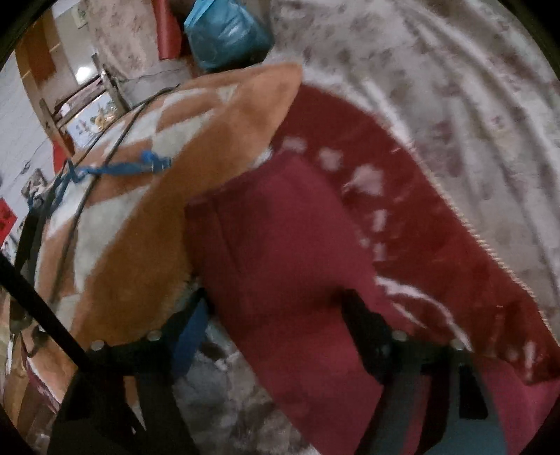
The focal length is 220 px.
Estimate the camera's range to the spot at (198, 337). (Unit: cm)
Around 8.9 centimeters.
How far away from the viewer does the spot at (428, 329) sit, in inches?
Around 5.1 inches.
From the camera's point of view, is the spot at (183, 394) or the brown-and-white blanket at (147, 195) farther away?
The brown-and-white blanket at (147, 195).
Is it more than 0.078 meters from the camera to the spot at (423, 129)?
Yes.
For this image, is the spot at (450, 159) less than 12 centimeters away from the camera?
No.
